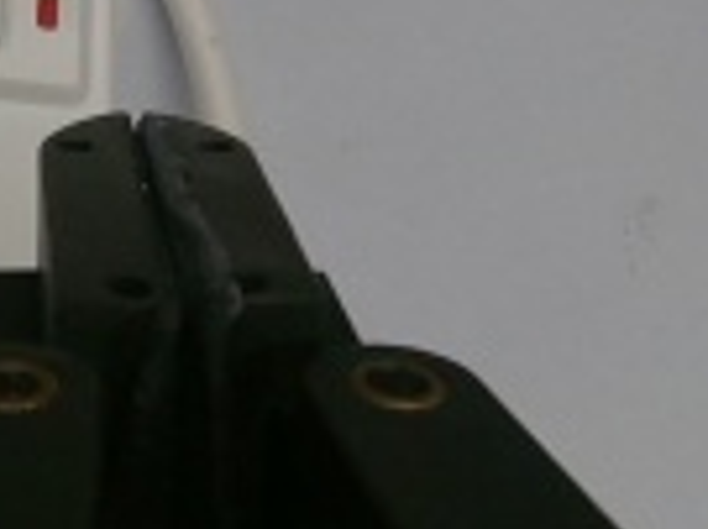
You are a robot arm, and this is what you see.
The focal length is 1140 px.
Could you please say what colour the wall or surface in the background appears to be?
Plain grey
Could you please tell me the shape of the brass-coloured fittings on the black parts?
They are ring-shaped, with a dark hole in the middle.
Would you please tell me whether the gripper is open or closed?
The gripper looks closed or nearly closed, with its two fingers side by side and only a narrow gap at the tips.
How much farther than the red indicator @ (49, 13) is the surface at (542, 2) from the camera? Measure in centimetres.
7.7
